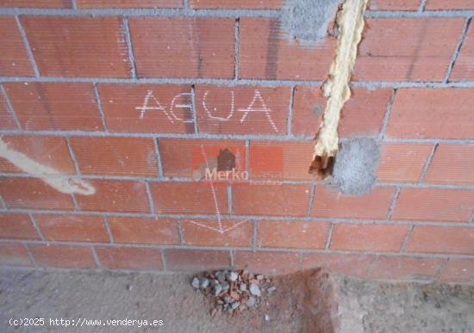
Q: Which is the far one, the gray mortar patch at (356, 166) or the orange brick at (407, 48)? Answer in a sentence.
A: The gray mortar patch lies farther out.
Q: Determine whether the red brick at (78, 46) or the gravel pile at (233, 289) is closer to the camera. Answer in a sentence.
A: Pretty sure it's the red brick.
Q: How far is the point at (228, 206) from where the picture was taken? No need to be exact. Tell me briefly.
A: Roughly 5ft.
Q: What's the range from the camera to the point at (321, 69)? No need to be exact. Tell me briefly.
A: About 4ft.
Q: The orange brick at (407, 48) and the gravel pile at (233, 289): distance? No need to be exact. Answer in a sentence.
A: It comes to 3ft.
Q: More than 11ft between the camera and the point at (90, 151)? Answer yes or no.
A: no
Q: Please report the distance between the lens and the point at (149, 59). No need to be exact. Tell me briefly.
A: About 4ft.
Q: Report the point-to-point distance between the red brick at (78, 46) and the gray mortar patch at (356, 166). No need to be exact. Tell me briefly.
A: Roughly 3ft.
